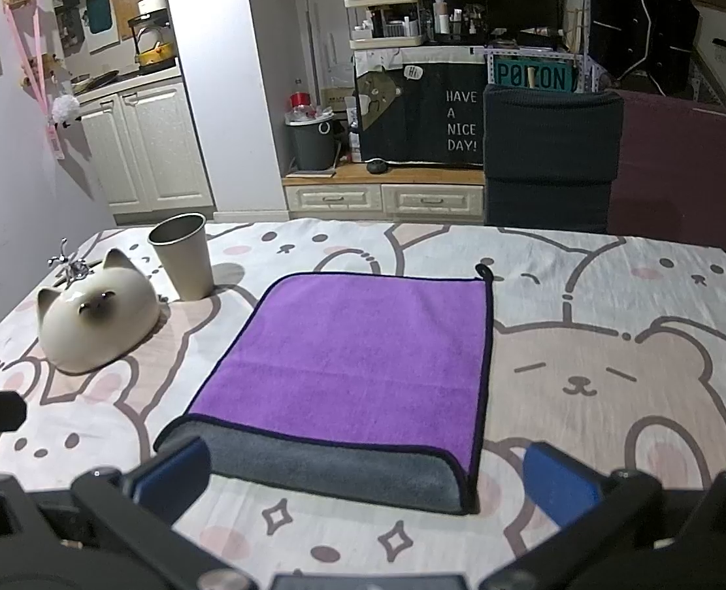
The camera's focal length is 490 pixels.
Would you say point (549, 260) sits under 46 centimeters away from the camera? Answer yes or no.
No.
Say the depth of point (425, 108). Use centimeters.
Roughly 214.4 centimeters.
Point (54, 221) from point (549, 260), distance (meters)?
Roughly 1.228 meters.
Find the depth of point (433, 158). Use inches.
Roughly 89.8 inches.
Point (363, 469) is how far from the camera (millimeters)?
Roughly 396 millimeters.
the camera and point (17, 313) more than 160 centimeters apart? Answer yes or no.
No.
